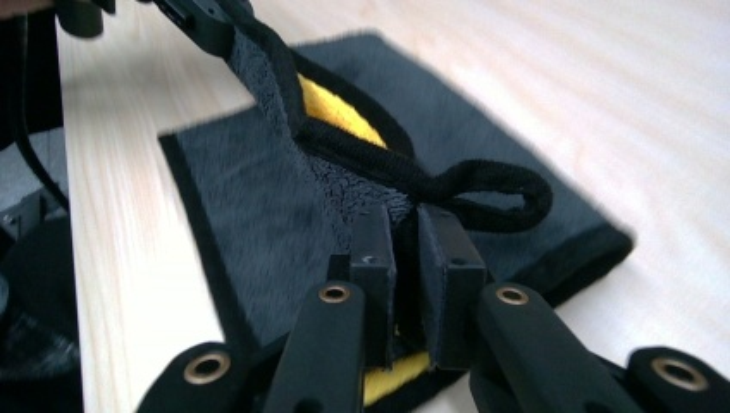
Find the depth of point 434,147. Tell me briefly.
Maybe 7.5 in.
How far back from the lens is point 193,262? Tell me briefly.
It's roughly 7.1 in from the lens.
Find the depth of point 107,83. Tell me briefly.
Looks like 11.5 in.
Measure the straight-line distance from point 679,66 to point 538,76. Tell me briefly.
About 2.9 in apart.
need distance point 107,83 to point 636,288
Tell me briefly.
I get 14.4 in.
Please estimate how far point 505,186 lies from point 434,147. Tell me briefly.
Estimated: 3.5 in.
Estimate how far from the lens point 538,76 is. Tell me briefly.
Around 8.6 in.
